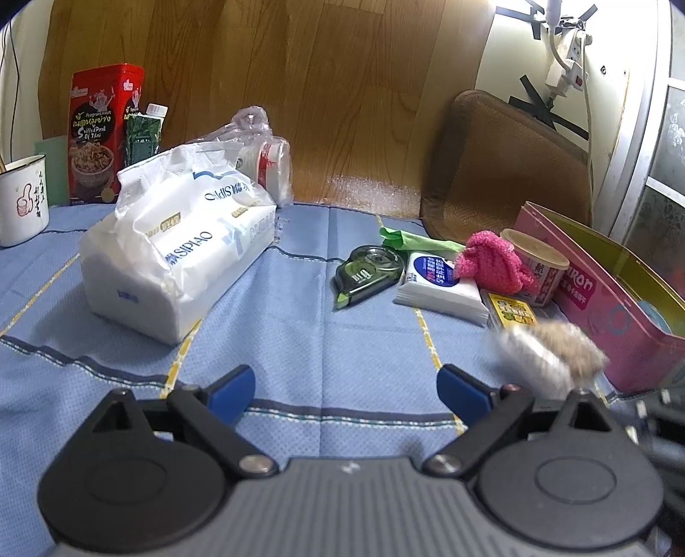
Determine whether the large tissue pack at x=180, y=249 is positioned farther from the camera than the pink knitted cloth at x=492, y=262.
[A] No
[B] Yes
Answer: A
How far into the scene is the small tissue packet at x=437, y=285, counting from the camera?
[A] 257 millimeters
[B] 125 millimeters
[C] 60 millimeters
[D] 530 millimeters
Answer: A
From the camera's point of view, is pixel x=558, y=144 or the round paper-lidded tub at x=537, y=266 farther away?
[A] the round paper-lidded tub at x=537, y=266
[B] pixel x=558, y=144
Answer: B
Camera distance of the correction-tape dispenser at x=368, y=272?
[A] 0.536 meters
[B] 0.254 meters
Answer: B
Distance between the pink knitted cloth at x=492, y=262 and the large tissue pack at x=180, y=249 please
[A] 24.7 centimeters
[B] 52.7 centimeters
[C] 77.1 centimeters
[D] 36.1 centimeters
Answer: A
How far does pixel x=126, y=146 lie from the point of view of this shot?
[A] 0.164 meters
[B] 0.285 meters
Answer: B
